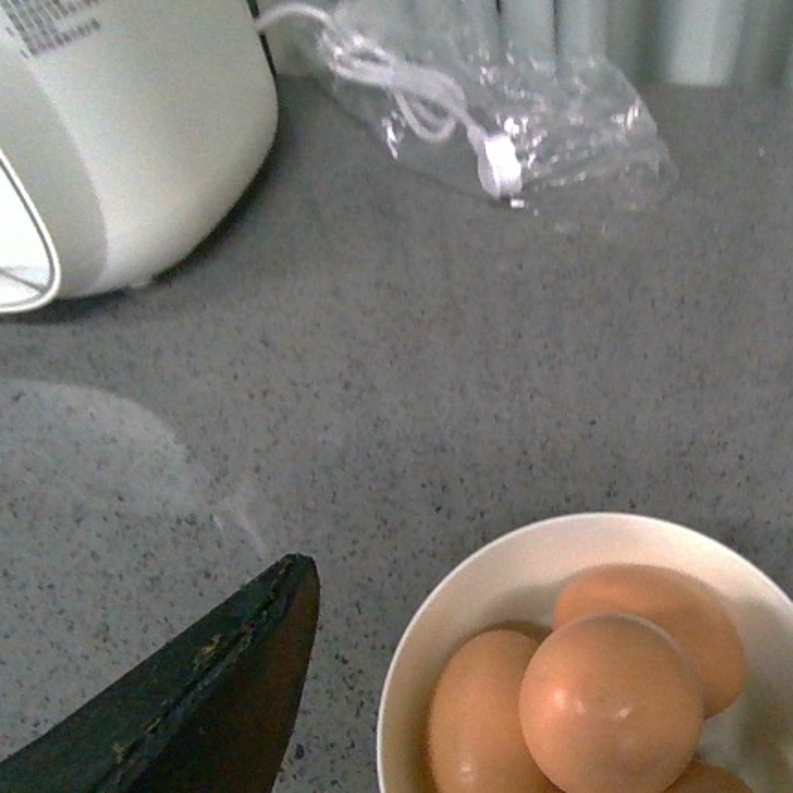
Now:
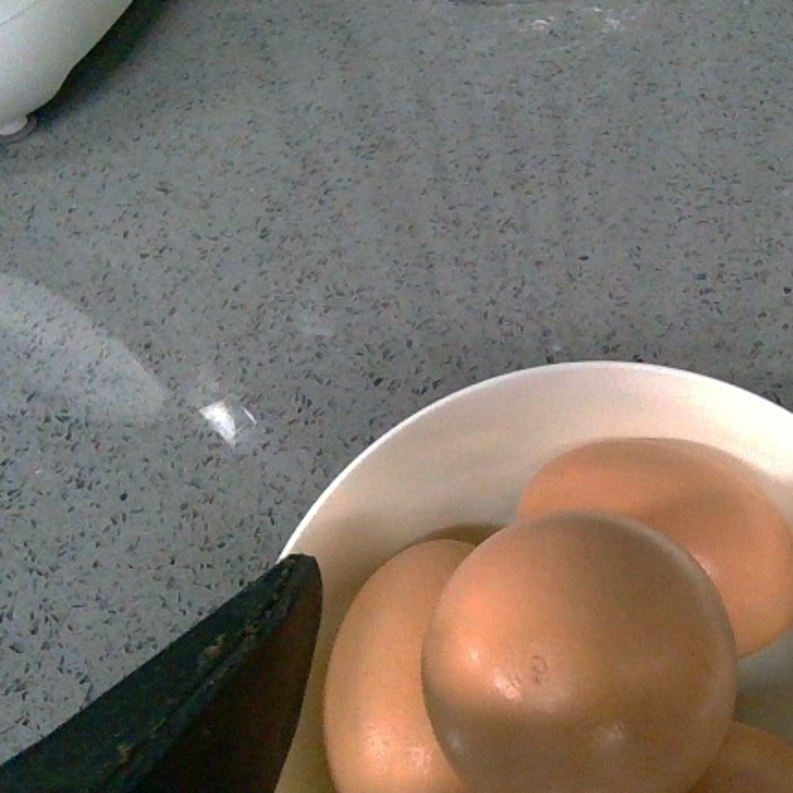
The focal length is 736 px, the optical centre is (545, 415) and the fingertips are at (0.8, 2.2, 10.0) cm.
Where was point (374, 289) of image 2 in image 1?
[434, 436]
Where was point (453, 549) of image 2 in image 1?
[513, 636]
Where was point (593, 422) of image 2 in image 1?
[607, 552]
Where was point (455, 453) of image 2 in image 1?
[511, 571]
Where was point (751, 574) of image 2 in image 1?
[712, 658]
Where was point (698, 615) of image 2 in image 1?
[683, 678]
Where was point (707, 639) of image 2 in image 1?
[688, 692]
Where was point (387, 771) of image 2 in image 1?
[474, 783]
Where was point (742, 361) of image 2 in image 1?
[707, 509]
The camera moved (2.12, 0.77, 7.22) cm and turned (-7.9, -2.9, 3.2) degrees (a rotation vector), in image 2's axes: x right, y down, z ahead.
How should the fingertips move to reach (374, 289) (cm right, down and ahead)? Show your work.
In image 1: (434, 436)
Lens distortion: small
Corrected for the turn = (434, 436) rotated by (7.9, 2.9, -3.2) degrees = (470, 340)
Shift in x = 470 - 374 = 96 px
Pixels from centre = 470 - 545 = -75 px
Depth = (focal length · move right - pixels from centre · move ahead) / shift = (736 · 2.12 - (-75) · 7.22) / 96 = (1560.32 - (-541.5)) / 96 = 2101.82 / 96 = 21.9 cm
Right of the camera = (x - centre x) · depth / focal length = (374 - 545) · 21.9 / 736 = -5.1 cm
Down from the camera = (y - centre y) · depth / focal length = (289 - 415) · 21.9 / 736 = -3.7 cm
Offset = (right, down, depth) - fingertips = (-5.1, -3.7, 21.9) - (0.8, 2.2, 10.0) = (-5.9, -5.9, 11.9) cm
If I closed now, would that point be between the fingertips? no
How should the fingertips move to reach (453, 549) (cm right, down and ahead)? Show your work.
In image 1: (513, 636)
Lens distortion: small
Corrected for the turn = (513, 636) rotated by (7.9, 2.9, -3.2) degrees = (560, 529)
Shift in x = 560 - 453 = 107 px
Pixels from centre = 560 - 545 = 15 px
Depth = (focal length · move right - pixels from centre · move ahead) / shift = (736 · 2.12 - 15 · 7.22) / 107 = (1560.32 - 108.3) / 107 = 1452.02 / 107 = 13.6 cm
Right of the camera = (x - centre x) · depth / focal length = (453 - 545) · 13.6 / 736 = -1.7 cm
Down from the camera = (y - centre y) · depth / focal length = (549 - 415) · 13.6 / 736 = 2.5 cm
Offset = (right, down, depth) - fingertips = (-1.7, 2.5, 13.6) - (0.8, 2.2, 10.0) = (-2.5, 0.3, 3.6) cm
If I closed now, would that point be between the fingertips? no
